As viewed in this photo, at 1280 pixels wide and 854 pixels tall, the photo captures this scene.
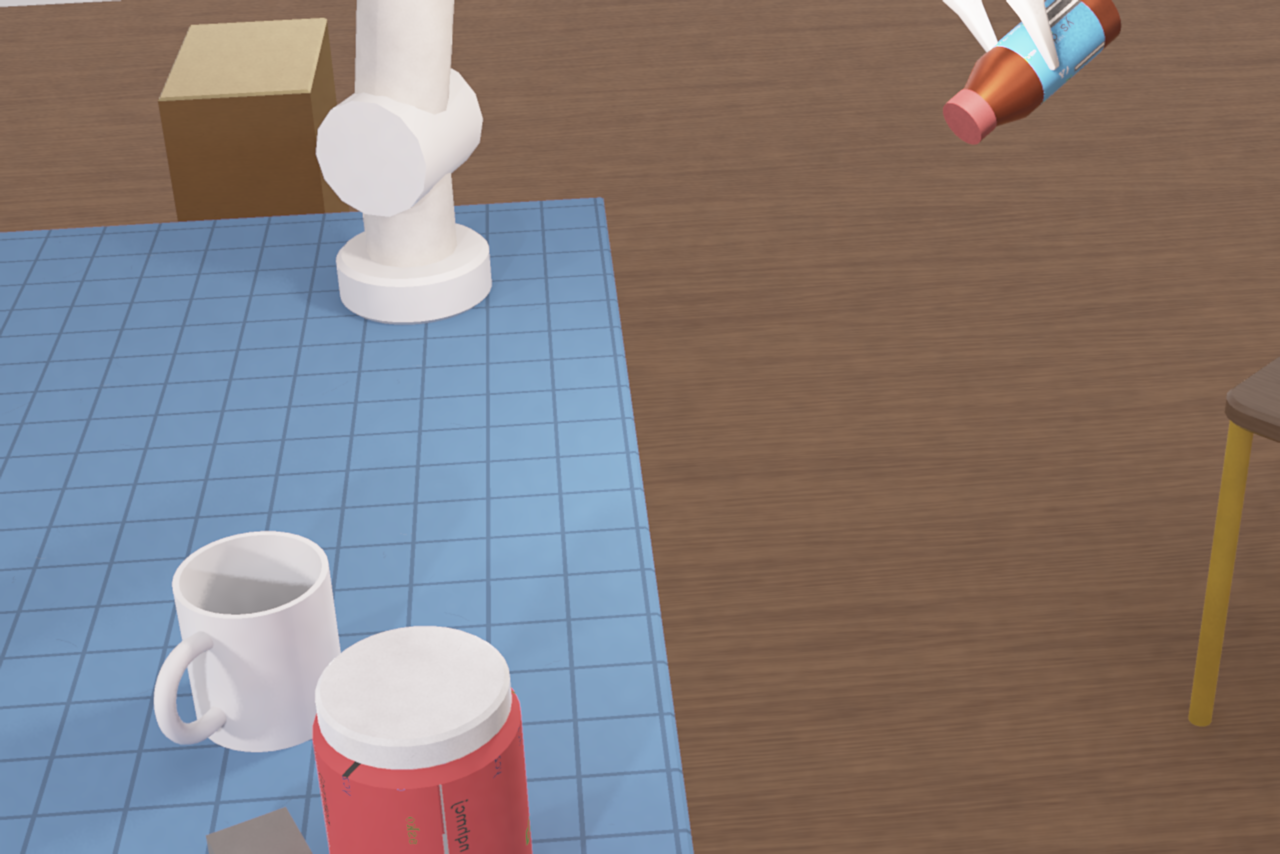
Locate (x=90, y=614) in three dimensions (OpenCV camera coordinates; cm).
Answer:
(-29.8, 10.2, 103.3)

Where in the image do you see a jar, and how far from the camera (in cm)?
[421,747], 73.0 cm

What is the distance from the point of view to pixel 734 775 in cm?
233.3

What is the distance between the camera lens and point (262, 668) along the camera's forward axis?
0.90 metres

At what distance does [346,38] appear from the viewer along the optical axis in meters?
4.85

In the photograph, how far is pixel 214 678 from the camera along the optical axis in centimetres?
91.0

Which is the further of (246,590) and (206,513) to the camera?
(206,513)

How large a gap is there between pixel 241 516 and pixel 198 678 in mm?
208

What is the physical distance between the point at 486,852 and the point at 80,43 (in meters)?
4.49

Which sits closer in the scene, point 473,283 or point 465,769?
point 465,769

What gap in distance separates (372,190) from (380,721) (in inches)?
24.17

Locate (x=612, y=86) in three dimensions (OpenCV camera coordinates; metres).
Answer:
(-0.065, -0.799, 4.477)

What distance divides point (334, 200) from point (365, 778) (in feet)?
7.80

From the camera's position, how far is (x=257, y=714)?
916 millimetres

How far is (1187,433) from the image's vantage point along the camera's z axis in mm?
3007

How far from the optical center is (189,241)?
1.46m

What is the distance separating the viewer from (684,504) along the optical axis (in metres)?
2.87

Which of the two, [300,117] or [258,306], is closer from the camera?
[258,306]
